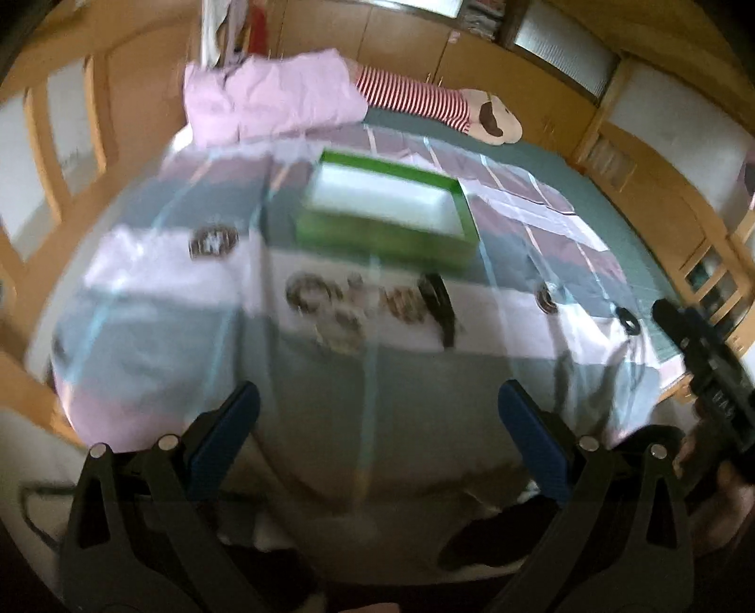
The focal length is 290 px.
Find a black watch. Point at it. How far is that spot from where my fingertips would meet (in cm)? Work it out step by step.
Where the fingertips would meet: pixel (377, 375), depth: about 13.1 cm
Black watch: pixel (441, 302), depth: about 38.8 cm
Ahead = object depth - fingertip depth = 38.8 - 13.1 = 25.7 cm
Right of the fingertips: about 8.7 cm
Down from the fingertips: about -3.1 cm
Straight-line distance = sqrt(ahead^2 + right^2 + down^2) = sqrt(25.7^2 + 8.7^2 + (-3.1)^2) = 27.3 cm
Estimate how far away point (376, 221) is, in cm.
39.4
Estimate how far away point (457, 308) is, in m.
0.422
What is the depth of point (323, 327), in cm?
35.0
